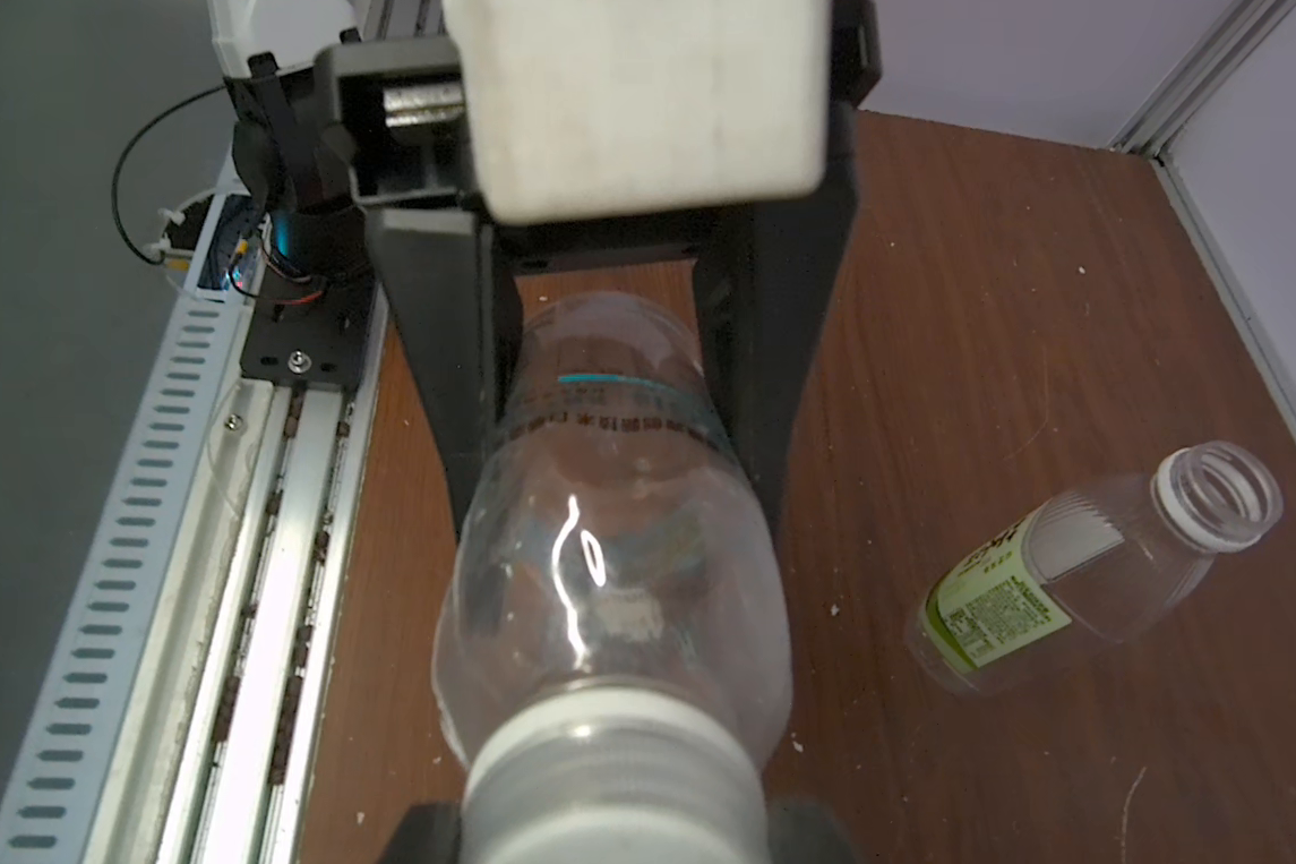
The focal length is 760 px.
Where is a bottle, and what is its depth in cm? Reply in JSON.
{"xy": [1100, 562], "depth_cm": 33.3}
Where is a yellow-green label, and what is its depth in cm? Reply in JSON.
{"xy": [987, 614], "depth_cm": 38.1}
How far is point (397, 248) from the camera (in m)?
0.139
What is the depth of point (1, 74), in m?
0.561
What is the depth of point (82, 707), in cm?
36.9
